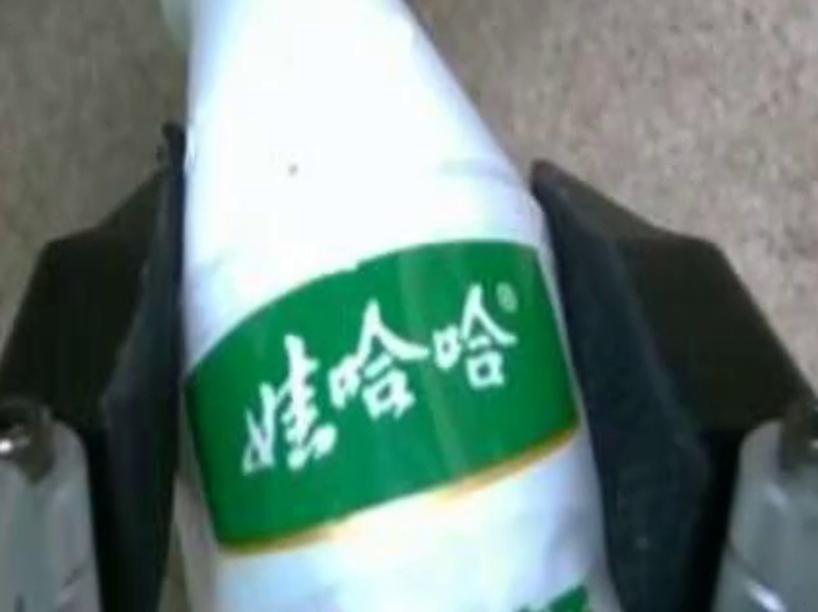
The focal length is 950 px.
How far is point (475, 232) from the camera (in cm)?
10.3
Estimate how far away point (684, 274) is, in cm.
9.9
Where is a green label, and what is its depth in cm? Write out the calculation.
Position in the image: (401, 377)
Endpoints: (197, 439), (556, 329)
Apparent size = sqrt((556 - 197)**2 + (439 - 329)**2) = 375 px
Physical size ~ 4.0 cm
Depth = focal length * physical size / apparent size = 950 * 4.0 / 375 = 10.1 cm
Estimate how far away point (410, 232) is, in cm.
10.1
